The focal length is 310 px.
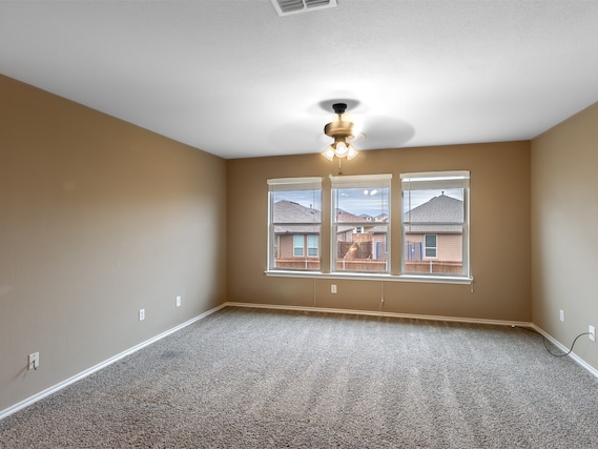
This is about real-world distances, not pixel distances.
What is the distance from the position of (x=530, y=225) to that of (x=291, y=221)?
10.9 ft

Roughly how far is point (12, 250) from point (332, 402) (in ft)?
8.67

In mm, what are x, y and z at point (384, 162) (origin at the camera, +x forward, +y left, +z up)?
(4582, -1256, 911)

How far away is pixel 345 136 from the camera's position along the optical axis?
10.1ft

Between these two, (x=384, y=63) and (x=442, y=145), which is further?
(x=442, y=145)

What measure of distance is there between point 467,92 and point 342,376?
8.73 feet

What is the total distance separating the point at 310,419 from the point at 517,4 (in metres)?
2.74

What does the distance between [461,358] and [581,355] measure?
3.59 feet

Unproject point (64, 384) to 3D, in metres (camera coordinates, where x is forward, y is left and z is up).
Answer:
(2.71, 1.98, -1.35)

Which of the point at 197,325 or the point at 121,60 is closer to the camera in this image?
the point at 121,60

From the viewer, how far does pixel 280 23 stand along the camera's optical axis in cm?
172

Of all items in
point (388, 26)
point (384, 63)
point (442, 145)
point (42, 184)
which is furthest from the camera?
point (442, 145)

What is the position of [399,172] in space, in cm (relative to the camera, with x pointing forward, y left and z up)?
(451, -147, 75)

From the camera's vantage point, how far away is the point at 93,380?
281 centimetres

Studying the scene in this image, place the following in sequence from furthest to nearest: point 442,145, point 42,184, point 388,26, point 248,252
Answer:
1. point 248,252
2. point 442,145
3. point 42,184
4. point 388,26

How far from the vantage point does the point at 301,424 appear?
2.15 m

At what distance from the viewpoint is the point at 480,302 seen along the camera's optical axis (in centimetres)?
421

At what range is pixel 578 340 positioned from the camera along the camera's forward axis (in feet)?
9.88

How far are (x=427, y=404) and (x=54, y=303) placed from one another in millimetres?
3100

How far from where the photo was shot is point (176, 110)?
3.08 meters

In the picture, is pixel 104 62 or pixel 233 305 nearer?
pixel 104 62

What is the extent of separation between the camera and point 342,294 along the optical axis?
15.6 ft

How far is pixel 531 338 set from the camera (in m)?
3.64
